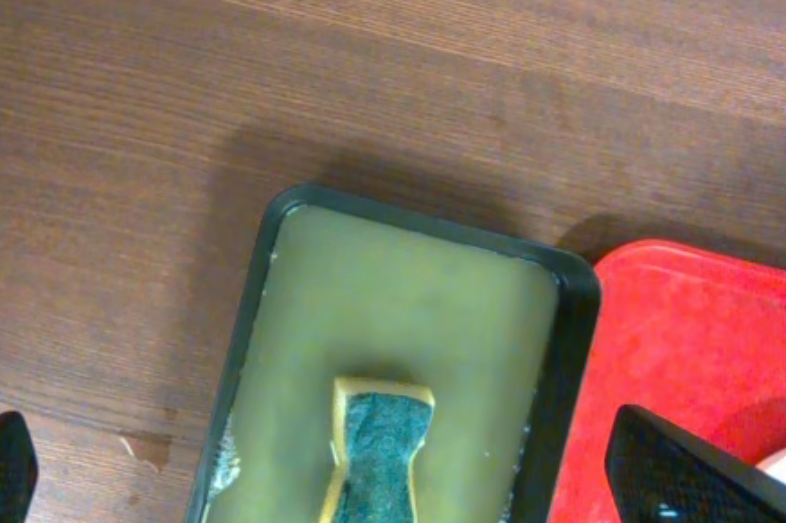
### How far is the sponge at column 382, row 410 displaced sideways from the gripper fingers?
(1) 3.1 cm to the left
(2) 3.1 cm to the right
(2)

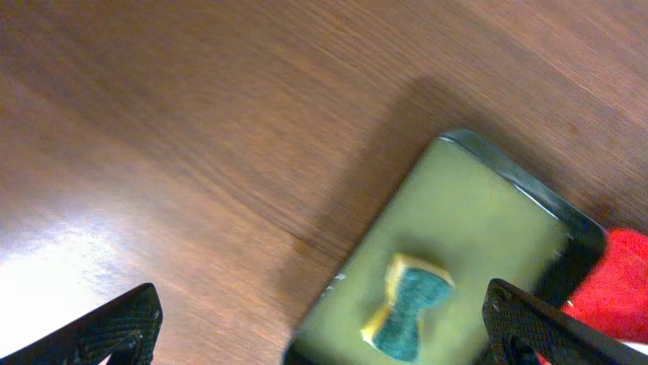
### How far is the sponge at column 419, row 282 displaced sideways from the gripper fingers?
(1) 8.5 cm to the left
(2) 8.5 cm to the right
(2)

